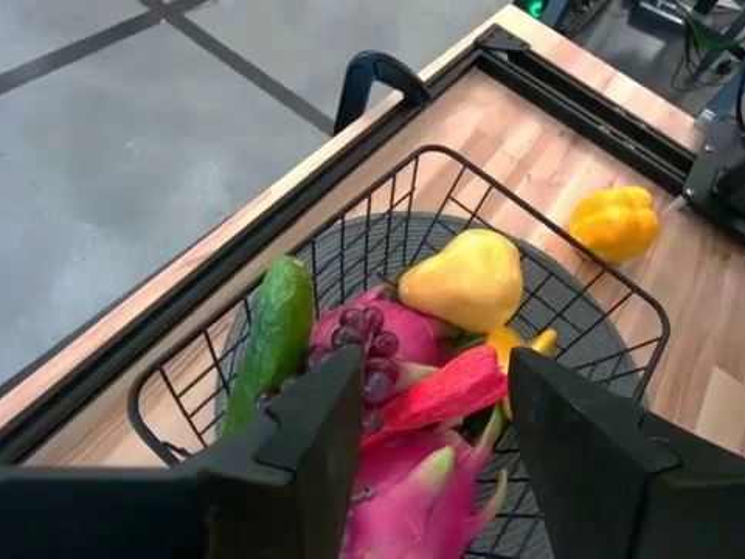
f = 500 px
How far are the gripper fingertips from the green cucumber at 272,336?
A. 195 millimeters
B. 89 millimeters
A.

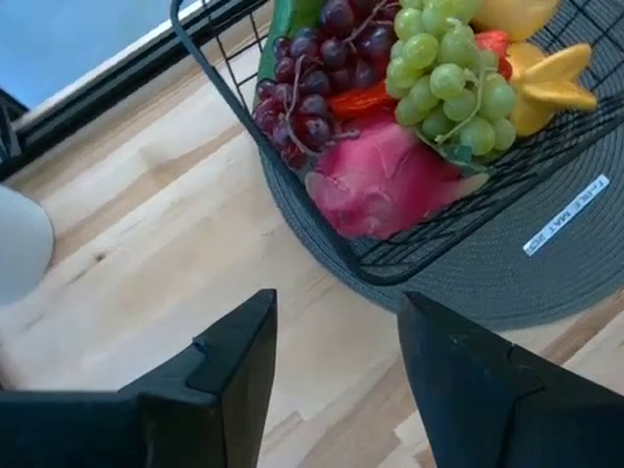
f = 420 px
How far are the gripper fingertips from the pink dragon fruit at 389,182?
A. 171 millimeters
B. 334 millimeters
A.

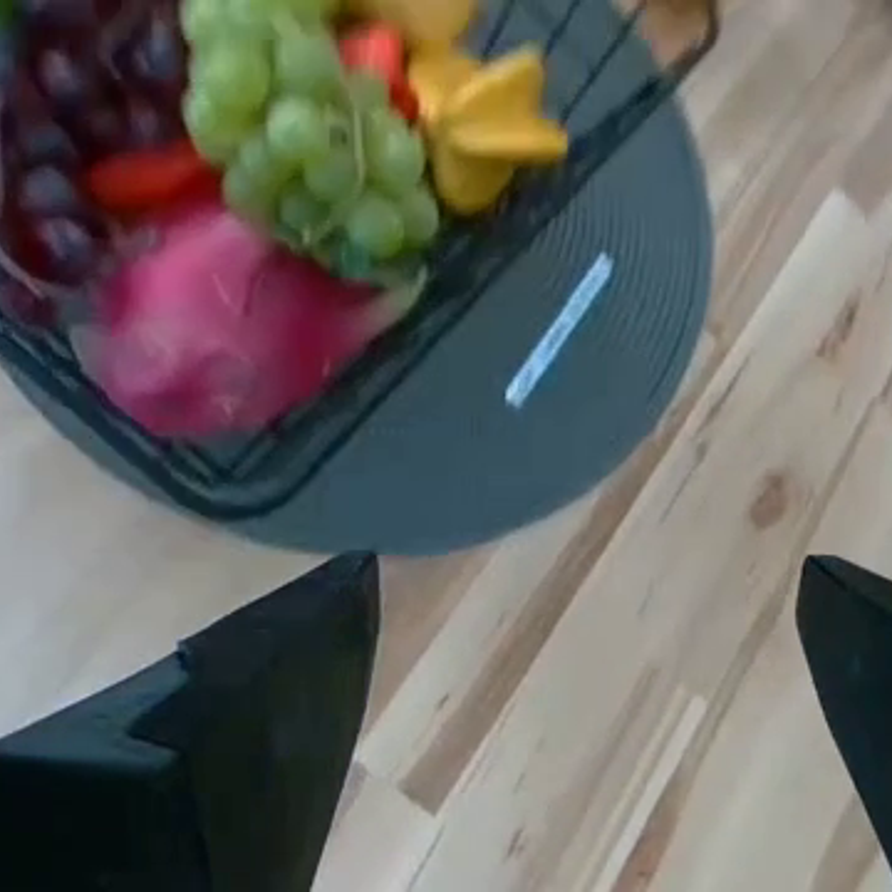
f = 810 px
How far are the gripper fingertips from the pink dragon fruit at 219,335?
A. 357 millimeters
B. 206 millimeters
B.

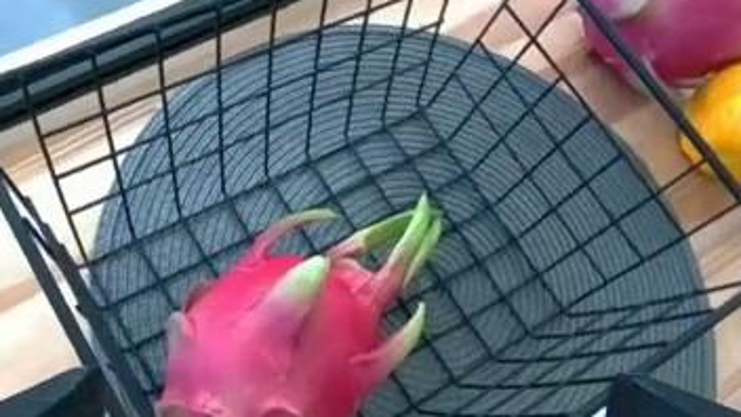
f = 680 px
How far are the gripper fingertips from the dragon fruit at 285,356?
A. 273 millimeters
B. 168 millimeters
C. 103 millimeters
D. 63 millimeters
B.

